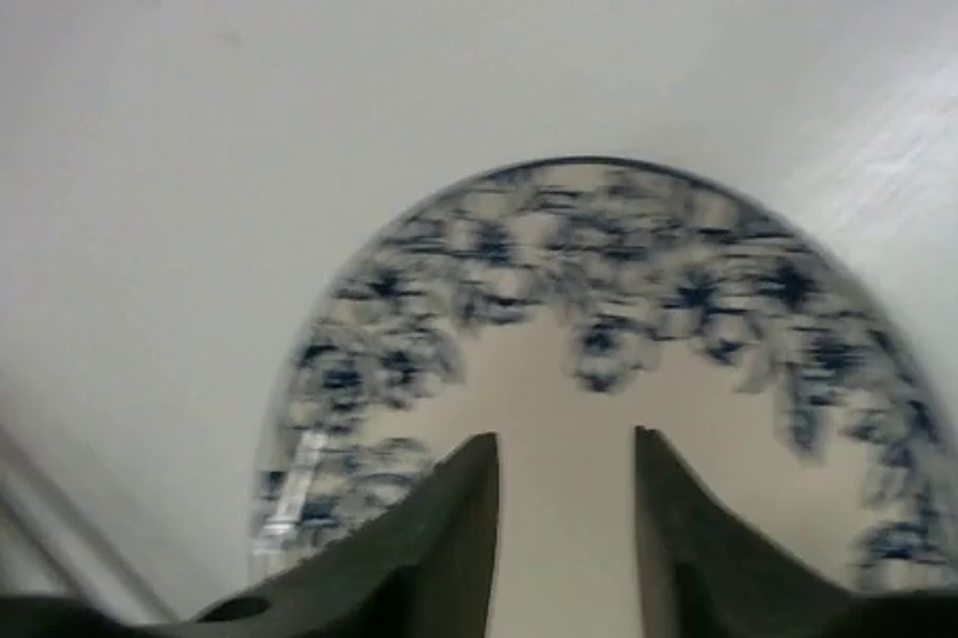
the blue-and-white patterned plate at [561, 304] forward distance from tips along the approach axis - 3.0 inches
